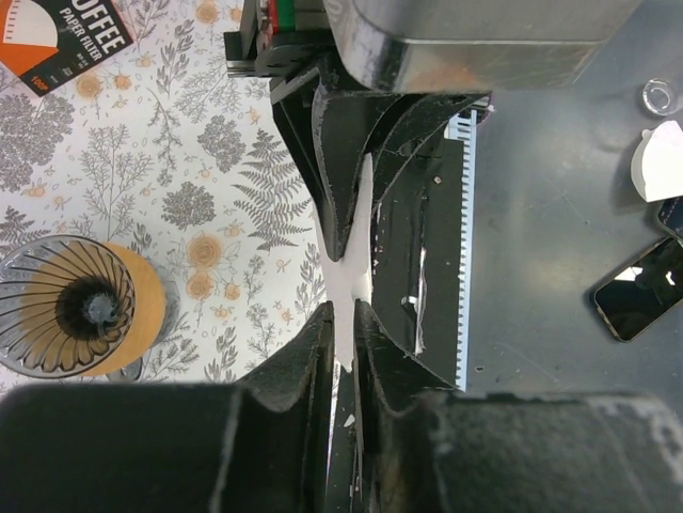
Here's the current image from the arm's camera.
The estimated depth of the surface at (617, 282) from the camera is 0.562 m.
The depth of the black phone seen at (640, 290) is 0.563 m.
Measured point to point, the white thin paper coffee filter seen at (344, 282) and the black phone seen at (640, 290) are 0.544 m apart.
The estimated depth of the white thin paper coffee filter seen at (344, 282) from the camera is 0.196 m.
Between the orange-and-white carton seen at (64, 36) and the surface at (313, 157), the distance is 0.447 m.
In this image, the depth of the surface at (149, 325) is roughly 0.376 m.
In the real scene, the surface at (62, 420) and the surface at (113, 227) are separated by 0.522 m, point to point.
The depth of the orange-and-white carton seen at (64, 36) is 0.455 m.
